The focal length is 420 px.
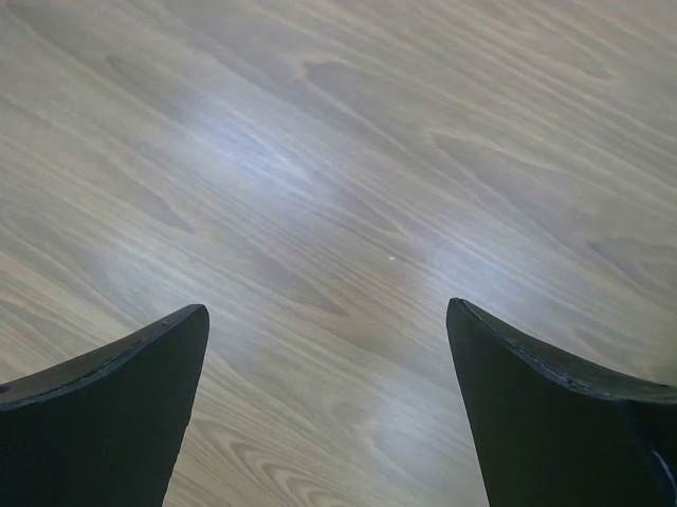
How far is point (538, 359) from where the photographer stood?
9.0cm

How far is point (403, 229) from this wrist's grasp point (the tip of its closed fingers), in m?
0.17

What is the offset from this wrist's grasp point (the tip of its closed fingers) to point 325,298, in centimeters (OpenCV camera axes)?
(-0.6, 1.2, 16.3)

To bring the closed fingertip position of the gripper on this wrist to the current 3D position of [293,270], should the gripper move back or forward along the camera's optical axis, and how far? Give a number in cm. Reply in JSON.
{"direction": "forward", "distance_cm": 16.5}

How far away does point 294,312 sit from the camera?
12.39 inches

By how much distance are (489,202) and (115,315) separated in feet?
0.98

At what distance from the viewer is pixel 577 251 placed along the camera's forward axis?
0.963ft

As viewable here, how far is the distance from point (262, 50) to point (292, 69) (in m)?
0.03

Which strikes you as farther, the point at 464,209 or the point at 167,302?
the point at 167,302

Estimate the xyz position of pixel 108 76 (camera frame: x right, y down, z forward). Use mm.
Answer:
(-181, -140, 322)

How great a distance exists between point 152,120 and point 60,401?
0.30 metres

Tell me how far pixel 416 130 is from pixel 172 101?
0.19 m

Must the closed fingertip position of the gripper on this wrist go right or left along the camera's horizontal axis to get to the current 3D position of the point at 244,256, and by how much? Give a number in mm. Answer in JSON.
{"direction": "left", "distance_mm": 67}

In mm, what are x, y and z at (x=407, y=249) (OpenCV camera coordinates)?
(49, -5, 305)

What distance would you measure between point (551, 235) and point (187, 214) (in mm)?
269

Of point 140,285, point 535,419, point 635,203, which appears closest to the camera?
point 535,419

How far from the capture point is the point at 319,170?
0.31m

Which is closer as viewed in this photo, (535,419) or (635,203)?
(535,419)

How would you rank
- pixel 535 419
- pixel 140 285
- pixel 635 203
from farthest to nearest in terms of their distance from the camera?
pixel 140 285, pixel 635 203, pixel 535 419

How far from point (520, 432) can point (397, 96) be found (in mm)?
262

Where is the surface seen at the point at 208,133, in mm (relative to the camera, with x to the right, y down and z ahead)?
(-100, -93, 316)

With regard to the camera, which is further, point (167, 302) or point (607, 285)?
point (167, 302)

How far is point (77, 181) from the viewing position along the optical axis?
0.33m

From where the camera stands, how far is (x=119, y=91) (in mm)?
322

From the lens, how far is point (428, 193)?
30.2 centimetres

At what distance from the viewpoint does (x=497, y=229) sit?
0.30 metres

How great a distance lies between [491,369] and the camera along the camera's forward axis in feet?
0.35
